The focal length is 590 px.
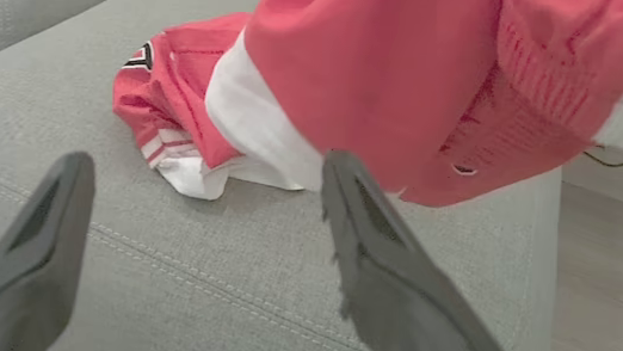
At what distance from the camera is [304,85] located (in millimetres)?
185

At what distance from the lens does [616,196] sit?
1.138m

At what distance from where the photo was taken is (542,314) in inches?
17.44

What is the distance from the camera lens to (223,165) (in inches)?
15.36

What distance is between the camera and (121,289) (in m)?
0.381

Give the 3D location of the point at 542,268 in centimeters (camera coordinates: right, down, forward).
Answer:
(16.8, 6.6, 47.0)

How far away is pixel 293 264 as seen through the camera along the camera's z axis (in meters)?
0.383

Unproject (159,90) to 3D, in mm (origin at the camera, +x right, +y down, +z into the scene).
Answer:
(-105, -59, 388)

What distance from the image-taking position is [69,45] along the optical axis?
0.541 metres

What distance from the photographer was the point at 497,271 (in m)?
0.419

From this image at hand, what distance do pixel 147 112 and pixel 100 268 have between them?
4.30 inches

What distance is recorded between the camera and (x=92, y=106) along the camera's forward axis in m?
0.457

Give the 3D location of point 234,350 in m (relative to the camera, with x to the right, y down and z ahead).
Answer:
(-0.049, 0.106, 0.370)

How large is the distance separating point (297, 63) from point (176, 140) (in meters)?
0.236

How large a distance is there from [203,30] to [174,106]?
61mm

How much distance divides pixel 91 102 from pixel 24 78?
0.083 metres
